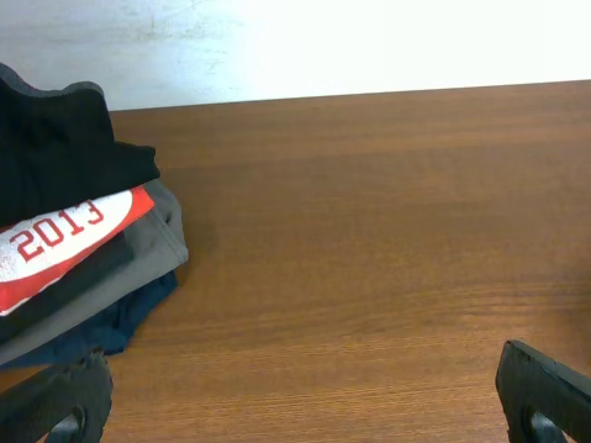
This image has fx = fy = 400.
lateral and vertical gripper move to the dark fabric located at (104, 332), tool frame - Left by 20 centimeters, down by 20 centimeters.
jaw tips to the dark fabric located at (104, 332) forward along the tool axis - 24 centimeters.
